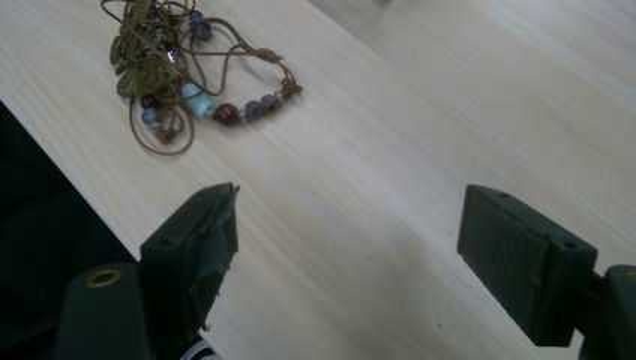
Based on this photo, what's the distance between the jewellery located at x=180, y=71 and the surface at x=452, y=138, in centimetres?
About 12.0 centimetres, straight-line.
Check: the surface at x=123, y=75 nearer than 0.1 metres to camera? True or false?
False.
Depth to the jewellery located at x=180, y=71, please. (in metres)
About 0.139 metres.
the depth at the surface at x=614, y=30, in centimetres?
Estimated at 15.2 centimetres.
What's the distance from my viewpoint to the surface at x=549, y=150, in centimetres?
About 13.8 centimetres from the camera.
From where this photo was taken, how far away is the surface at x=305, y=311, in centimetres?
Roughly 12.4 centimetres.
